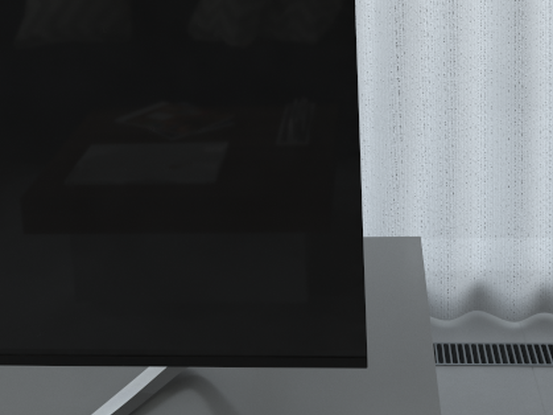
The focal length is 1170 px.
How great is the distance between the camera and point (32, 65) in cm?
153

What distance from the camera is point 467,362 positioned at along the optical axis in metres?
2.97

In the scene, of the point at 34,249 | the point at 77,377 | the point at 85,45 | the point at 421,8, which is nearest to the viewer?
the point at 85,45

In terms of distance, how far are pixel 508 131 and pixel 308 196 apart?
1407 millimetres

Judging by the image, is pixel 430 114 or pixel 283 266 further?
pixel 430 114

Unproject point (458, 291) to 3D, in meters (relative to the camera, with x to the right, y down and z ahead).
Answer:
(0.46, 0.21, 3.03)

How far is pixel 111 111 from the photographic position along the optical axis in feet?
5.07

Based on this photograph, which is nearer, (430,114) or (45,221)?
(45,221)

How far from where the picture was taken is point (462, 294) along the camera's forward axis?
3.05 m

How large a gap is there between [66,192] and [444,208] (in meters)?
1.53

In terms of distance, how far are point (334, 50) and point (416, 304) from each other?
2.15 feet

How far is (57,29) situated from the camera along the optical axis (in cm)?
151

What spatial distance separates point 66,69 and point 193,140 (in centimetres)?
19

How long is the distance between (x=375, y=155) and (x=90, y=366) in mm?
1276

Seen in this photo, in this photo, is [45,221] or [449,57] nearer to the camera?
[45,221]

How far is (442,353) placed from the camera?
2.91 m

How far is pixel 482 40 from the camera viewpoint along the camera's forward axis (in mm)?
2845

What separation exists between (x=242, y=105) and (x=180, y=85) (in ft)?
0.28

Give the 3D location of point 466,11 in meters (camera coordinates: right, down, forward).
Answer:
(0.46, -0.47, 2.79)

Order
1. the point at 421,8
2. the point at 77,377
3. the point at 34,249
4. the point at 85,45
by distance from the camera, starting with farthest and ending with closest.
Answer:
the point at 421,8
the point at 77,377
the point at 34,249
the point at 85,45

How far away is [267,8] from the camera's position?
4.85 feet

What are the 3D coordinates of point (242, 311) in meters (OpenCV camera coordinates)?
(-0.05, 0.14, 1.63)

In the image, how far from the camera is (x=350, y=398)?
1.74m
